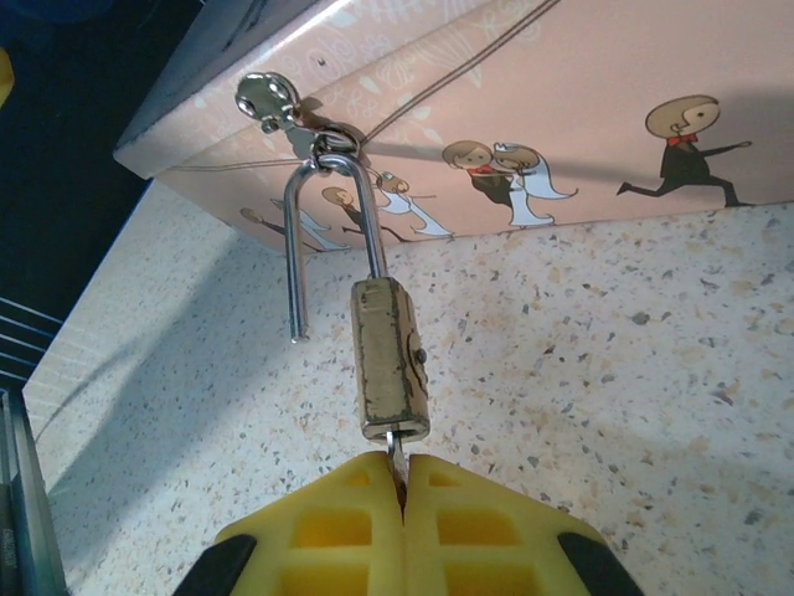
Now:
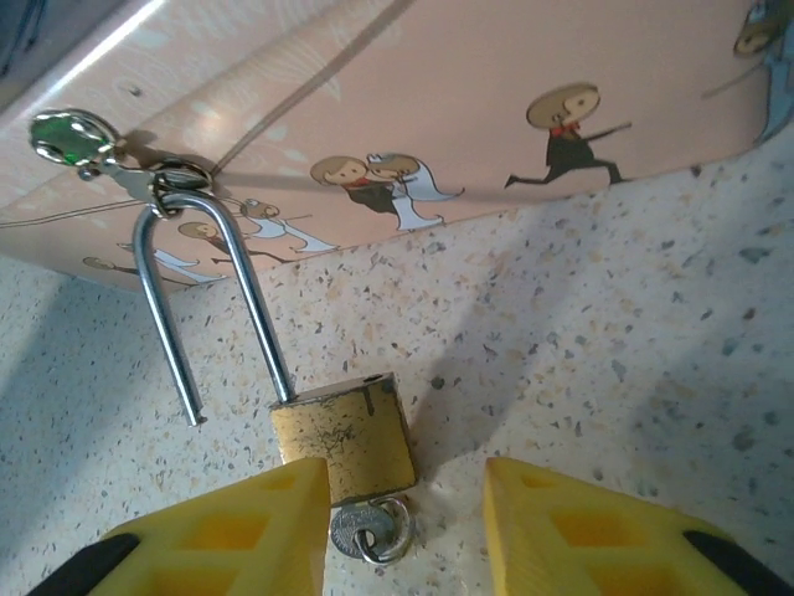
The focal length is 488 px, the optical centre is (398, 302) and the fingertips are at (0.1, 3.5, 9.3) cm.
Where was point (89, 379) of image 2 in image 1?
[238, 335]
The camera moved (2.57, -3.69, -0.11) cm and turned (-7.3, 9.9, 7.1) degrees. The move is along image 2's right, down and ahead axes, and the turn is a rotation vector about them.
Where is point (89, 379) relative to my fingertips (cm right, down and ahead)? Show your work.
In image 1: (238, 335)
Lens distortion: small
With the camera's turn undone = (238, 335) rotated by (7.3, -9.9, -7.1) degrees = (141, 299)
Parallax in y = 299 - 379 = -80 px
Pixels from centre = 299 - 302 = -3 px
Depth = (focal length * move down - pixels from centre * move ahead) / parallax = (488 * (-3.69) - (-3) * (-0.11)) / (-80) = (-1800.72 - 0.33) / (-80) = -1801.05 / (-80) = 22.5 cm
Right of the camera ≈ -14.4 cm
Down from the camera ≈ 3.6 cm
From the fingertips = (right, down, depth) - fingertips = (-14.4, 3.6, 22.5) - (0.1, 3.5, 9.3) = (-14.5, 0.1, 13.2) cm
Would closing now pinch that exact spot? no
